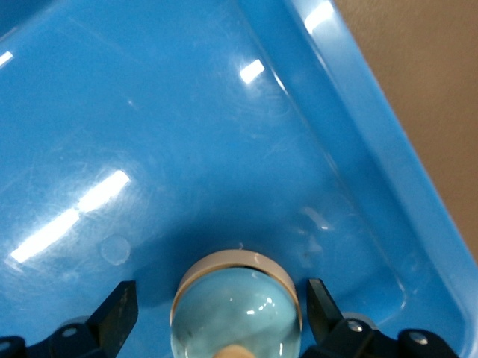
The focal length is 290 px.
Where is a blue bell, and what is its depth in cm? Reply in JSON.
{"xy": [237, 314], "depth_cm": 12.0}
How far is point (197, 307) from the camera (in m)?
0.124
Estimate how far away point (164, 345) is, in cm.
15.6
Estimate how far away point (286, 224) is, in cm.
14.3
